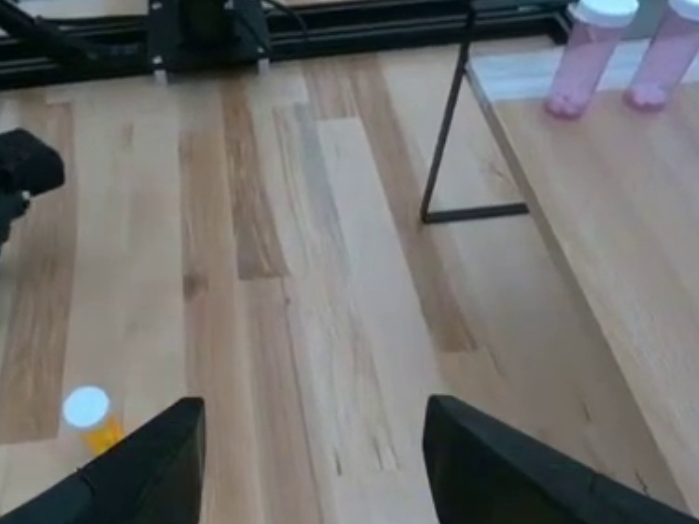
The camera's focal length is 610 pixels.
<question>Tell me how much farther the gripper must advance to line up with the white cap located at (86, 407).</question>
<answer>210 millimetres</answer>
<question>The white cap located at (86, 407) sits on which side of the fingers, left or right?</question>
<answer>left</answer>
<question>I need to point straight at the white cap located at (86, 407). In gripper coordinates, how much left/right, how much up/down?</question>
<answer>left: 111 millimetres and down: 113 millimetres</answer>
